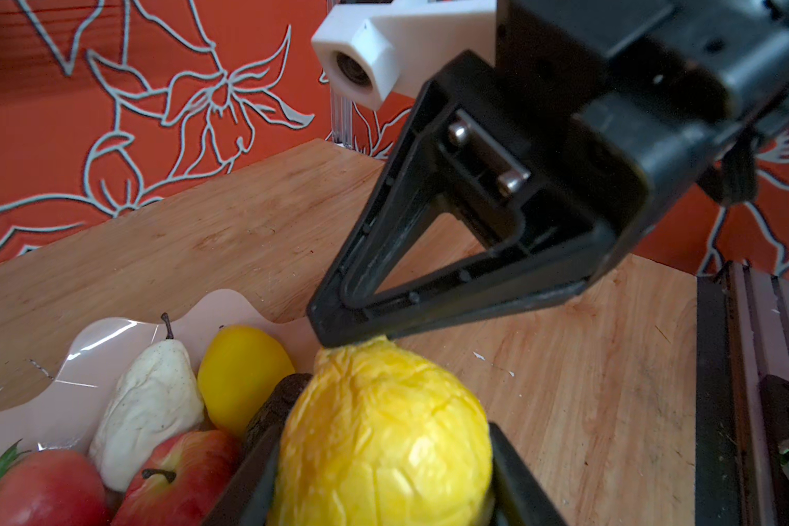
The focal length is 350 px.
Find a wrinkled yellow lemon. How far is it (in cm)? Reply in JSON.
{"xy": [380, 461], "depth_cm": 6.6}
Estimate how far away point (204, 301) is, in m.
0.312
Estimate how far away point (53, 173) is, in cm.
44.6
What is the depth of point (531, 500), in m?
0.068
